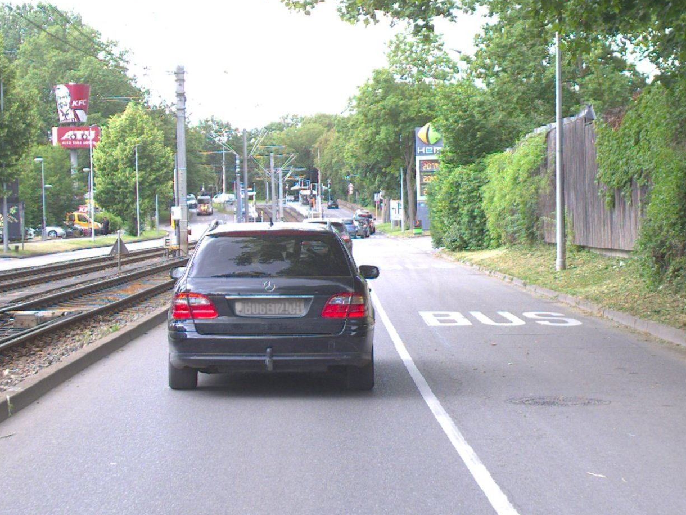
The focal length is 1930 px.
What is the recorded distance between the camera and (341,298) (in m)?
15.4

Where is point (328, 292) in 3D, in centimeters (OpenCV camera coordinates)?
(-12, 28, 1537)

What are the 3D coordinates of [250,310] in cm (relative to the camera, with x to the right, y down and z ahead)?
(-72, 41, 1494)

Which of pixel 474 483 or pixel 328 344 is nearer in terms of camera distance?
pixel 474 483

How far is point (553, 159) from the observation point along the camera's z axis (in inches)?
2079

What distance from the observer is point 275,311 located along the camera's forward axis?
50.5ft

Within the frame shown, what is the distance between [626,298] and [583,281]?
7253 millimetres

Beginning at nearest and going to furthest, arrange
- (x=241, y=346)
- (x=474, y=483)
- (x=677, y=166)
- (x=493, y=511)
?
(x=493, y=511), (x=474, y=483), (x=241, y=346), (x=677, y=166)

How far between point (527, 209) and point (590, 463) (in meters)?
45.5

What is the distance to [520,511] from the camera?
33.4 feet

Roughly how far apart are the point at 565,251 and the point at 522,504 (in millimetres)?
40137

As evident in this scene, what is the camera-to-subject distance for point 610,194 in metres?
43.4

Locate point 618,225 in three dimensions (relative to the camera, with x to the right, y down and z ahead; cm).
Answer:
(603, -68, 4220)

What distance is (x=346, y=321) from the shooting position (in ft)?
50.6

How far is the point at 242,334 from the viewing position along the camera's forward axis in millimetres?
15352

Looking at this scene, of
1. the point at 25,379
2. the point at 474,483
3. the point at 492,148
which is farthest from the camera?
the point at 492,148

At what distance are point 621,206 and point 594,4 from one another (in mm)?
17635

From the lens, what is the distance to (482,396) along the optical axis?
54.6 ft

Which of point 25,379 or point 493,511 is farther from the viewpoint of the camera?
point 25,379

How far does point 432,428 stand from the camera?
14305 mm

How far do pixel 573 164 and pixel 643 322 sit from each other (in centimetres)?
2384

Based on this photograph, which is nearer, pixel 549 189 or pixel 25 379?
pixel 25 379

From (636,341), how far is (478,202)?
46484 mm
